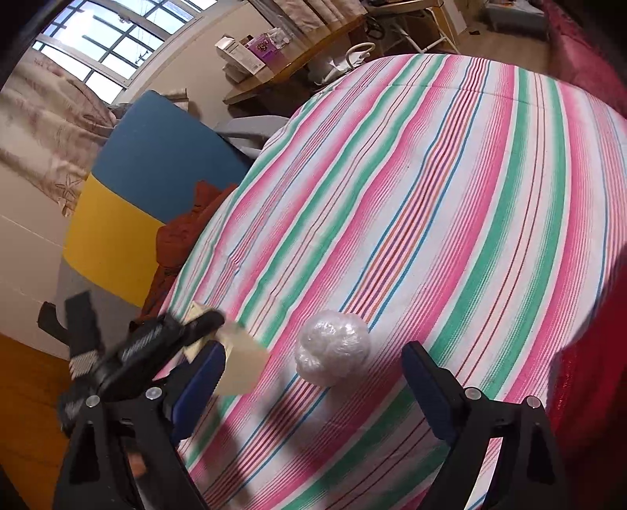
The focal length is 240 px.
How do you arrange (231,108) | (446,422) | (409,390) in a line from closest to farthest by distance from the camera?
(446,422) < (409,390) < (231,108)

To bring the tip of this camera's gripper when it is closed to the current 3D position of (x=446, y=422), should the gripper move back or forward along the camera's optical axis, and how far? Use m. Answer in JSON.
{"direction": "back", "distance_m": 0.067}

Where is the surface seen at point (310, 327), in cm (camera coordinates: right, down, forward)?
(0.0, 3.5, 15.6)

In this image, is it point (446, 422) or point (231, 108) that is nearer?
point (446, 422)

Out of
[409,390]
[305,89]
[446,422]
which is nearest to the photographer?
[446,422]

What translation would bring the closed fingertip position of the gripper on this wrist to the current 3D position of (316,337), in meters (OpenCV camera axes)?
(0.002, 0.004, 0.022)

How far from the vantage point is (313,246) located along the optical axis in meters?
0.223

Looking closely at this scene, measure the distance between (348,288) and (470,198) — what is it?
4.77 inches

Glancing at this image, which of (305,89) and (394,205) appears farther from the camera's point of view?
(305,89)

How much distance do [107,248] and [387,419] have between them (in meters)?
0.966

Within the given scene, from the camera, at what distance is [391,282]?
6.60 inches

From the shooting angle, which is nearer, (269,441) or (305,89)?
(269,441)

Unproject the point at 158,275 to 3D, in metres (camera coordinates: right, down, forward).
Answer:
(-0.540, 0.005, 0.730)

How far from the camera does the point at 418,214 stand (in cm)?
17.3

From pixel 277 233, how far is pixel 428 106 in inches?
8.99

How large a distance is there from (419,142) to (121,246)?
36.57 inches

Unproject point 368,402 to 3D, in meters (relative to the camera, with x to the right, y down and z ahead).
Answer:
(0.039, 0.088, 0.145)

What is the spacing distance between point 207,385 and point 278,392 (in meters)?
0.119

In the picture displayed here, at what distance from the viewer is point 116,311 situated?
2.482ft

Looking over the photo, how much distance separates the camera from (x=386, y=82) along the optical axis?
0.251 metres

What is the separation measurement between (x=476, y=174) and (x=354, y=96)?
229 mm

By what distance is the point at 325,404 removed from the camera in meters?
0.163

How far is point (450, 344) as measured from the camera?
0.421ft

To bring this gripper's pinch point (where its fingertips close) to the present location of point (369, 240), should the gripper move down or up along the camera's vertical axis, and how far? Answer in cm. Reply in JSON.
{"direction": "up", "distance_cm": 6.3}

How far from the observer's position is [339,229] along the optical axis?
0.698 ft

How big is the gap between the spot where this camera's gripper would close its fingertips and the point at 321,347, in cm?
2.2

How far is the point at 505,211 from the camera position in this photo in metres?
0.128
